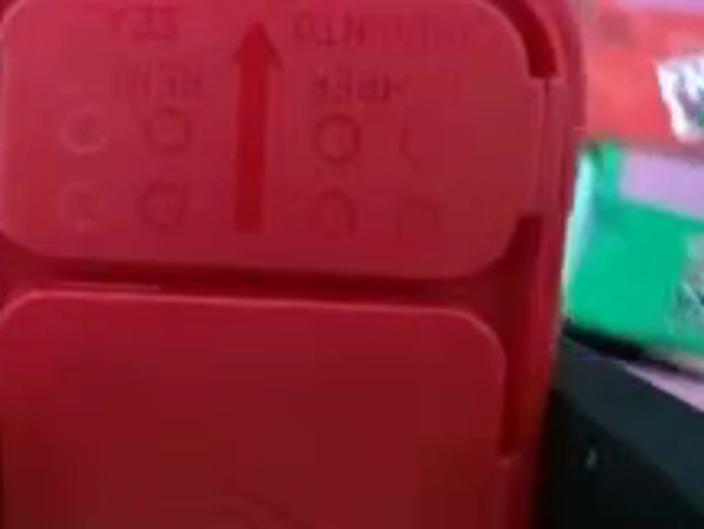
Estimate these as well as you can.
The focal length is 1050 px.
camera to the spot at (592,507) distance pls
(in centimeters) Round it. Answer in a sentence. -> The spot at (592,507) has a depth from the camera of 9 cm.
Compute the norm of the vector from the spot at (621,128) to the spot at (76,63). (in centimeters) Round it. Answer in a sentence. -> The segment joining the spot at (621,128) and the spot at (76,63) has a length of 19 cm.
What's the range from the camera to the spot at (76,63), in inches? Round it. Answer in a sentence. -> The spot at (76,63) is at a depth of 3 in.
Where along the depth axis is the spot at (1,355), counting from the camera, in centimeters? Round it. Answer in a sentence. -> The spot at (1,355) lies at roughly 8 cm from the camera.
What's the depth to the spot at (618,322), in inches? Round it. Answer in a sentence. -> The spot at (618,322) lies at roughly 10 in from the camera.
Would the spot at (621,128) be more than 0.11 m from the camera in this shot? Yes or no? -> yes
